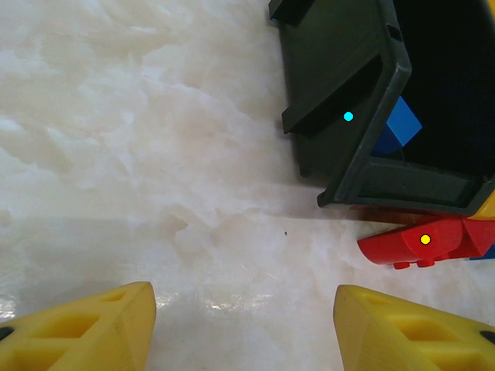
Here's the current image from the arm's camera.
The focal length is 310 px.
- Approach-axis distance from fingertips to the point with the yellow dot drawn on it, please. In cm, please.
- 7.5 cm
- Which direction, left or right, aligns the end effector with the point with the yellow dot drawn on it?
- right
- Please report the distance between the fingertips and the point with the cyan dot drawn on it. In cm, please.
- 9.7 cm
